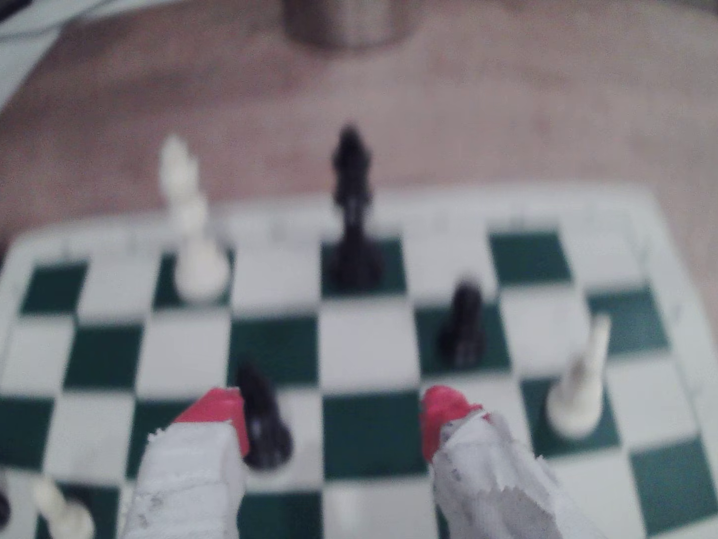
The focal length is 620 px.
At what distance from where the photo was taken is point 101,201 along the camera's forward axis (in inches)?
12.19

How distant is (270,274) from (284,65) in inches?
7.76

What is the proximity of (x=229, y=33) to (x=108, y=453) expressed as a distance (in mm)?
362

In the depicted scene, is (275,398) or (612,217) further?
(612,217)

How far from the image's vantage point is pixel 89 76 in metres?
0.427

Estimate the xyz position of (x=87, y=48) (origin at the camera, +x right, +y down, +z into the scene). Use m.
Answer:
(-0.246, -0.202, 0.472)

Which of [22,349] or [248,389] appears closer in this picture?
[248,389]

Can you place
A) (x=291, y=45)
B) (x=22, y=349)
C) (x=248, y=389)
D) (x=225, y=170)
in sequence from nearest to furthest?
(x=248, y=389) < (x=22, y=349) < (x=225, y=170) < (x=291, y=45)

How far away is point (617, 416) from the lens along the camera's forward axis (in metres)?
0.210

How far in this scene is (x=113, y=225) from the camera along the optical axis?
295 mm

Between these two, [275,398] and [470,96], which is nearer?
[275,398]

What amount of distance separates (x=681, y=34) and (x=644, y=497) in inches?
18.60

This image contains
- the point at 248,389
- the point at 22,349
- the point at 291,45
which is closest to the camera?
the point at 248,389

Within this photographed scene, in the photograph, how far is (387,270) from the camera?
0.266 m

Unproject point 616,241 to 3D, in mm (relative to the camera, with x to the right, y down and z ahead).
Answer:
(123, -14, 273)

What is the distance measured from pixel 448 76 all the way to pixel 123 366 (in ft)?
0.882

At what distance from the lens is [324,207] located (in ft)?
0.967

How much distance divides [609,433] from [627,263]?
0.304 feet

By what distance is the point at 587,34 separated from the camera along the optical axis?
44.1 centimetres

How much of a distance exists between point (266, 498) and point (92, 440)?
0.242 ft

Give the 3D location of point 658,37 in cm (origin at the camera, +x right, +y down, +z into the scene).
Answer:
(27.0, -21.3, 45.6)

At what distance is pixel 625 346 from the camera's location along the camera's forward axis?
23.2cm

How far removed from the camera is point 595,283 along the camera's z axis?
25.6 cm
